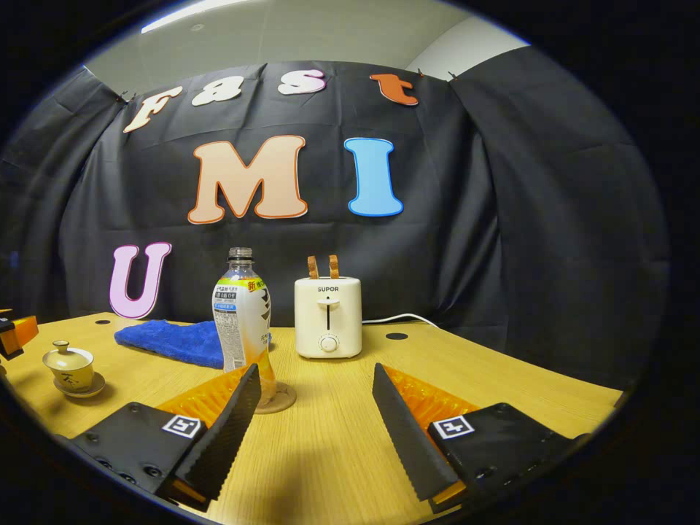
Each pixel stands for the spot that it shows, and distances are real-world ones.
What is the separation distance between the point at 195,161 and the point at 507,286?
1.230m

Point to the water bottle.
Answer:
(240,321)

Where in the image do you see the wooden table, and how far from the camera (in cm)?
(322, 438), 17.9 cm

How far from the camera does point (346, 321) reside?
0.418 metres

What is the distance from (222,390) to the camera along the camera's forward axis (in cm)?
8.9

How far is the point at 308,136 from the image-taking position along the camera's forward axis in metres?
0.663

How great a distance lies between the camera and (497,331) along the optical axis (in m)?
0.761

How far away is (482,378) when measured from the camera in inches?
11.67

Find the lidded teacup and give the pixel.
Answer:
(68, 366)

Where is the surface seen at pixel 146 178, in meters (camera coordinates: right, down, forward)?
(-0.759, -0.381, 0.589)

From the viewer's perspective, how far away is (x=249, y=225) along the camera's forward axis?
0.644 m

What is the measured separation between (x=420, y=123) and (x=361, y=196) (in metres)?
0.453

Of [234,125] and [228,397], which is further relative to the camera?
[234,125]

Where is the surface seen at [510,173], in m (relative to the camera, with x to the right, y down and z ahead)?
(0.617, -0.379, 0.673)

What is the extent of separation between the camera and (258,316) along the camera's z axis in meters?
0.224

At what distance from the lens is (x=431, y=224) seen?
0.715 meters

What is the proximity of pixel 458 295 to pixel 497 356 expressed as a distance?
14.64 inches

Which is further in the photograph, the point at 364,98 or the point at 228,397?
the point at 364,98

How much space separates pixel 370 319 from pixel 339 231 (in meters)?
0.319

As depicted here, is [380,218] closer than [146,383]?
No
